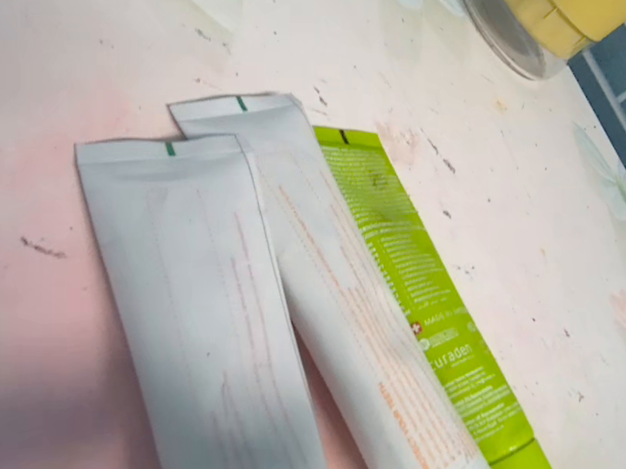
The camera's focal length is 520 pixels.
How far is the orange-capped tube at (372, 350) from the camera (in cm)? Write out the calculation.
Physical size: about 3.3 cm
Edges: (323, 377), (412, 329)
Size in the image = sqrt((412 - 323)^2 + (377 - 329)^2) = 101 px
Depth = focal length * physical size / size in the image = 520 * 3.3 / 101 = 17.0 cm
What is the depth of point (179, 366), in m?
0.128
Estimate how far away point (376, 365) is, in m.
0.153
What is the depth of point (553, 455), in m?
0.224
